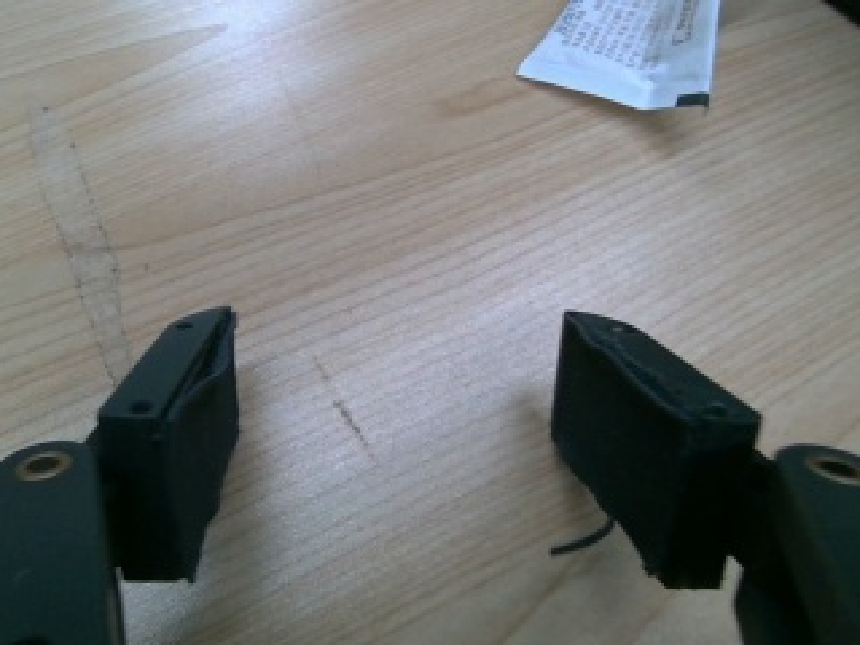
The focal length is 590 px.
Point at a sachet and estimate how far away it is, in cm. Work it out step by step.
Position in the image: (624, 44)
Edge pixels: (528, 55), (713, 55)
Apparent size = 713 - 528 = 185 px
Real size: about 4.2 cm
Distance from the camera = focal length * real size / apparent size = 590 * 4.2 / 185 = 13.4 cm
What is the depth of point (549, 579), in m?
0.10
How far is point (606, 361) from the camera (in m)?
0.08
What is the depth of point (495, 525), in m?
0.10
